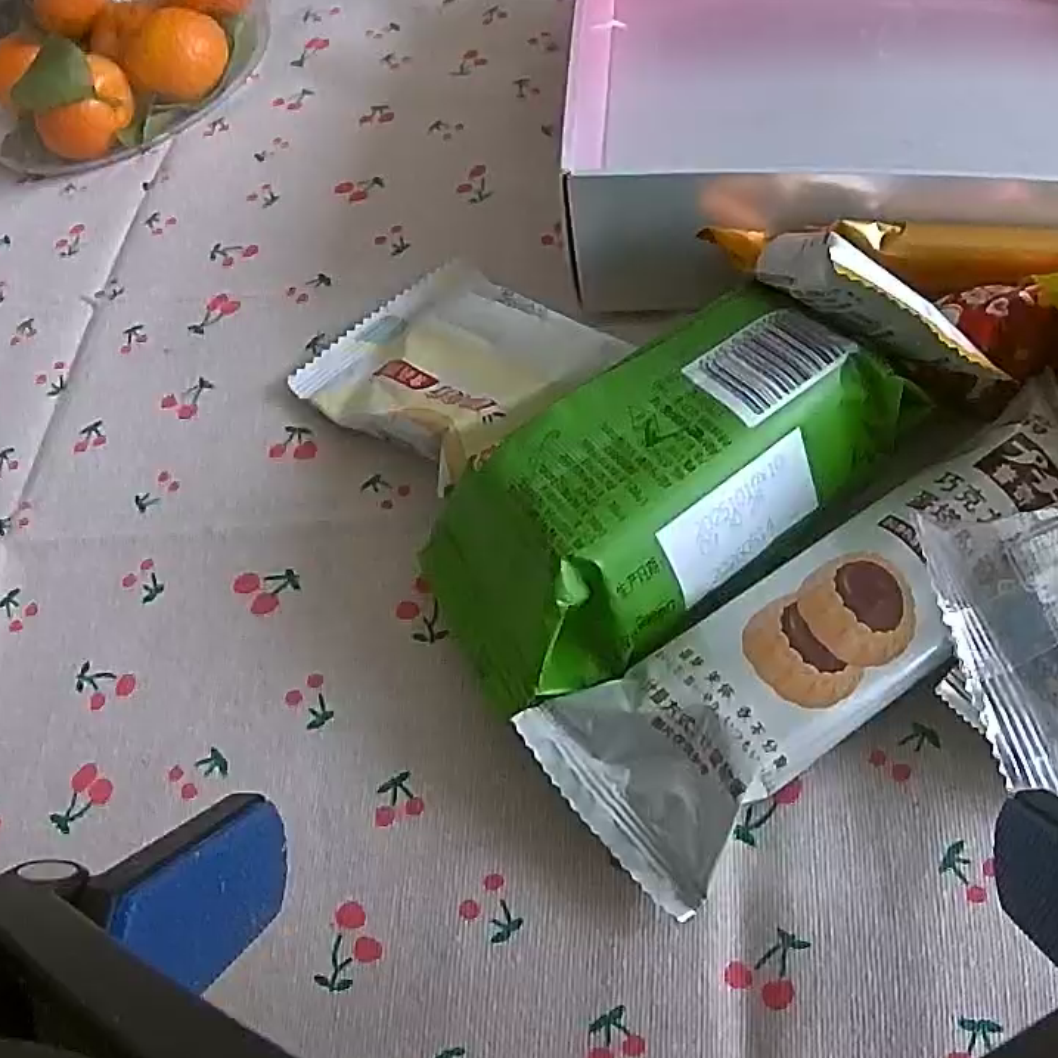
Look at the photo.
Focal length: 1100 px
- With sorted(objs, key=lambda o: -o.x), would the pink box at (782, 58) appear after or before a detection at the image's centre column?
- Before.
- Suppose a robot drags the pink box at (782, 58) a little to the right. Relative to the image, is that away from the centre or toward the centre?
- Away from the centre.
